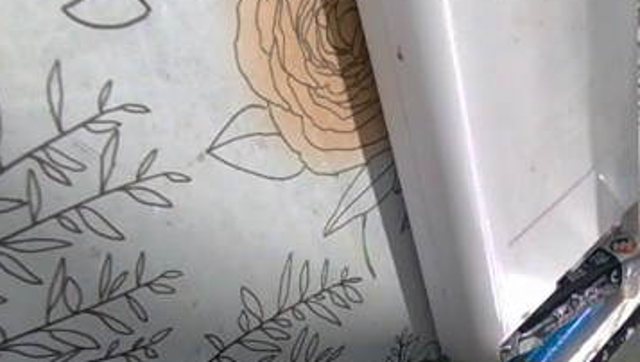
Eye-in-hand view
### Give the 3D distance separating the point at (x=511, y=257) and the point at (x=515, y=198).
0.011 metres.

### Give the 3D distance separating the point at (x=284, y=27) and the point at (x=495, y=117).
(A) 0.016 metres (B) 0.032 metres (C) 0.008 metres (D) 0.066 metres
B

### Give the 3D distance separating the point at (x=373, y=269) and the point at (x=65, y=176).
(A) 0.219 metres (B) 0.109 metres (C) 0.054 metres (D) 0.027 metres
C

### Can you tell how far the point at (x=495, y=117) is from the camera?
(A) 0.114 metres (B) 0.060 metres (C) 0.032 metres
A

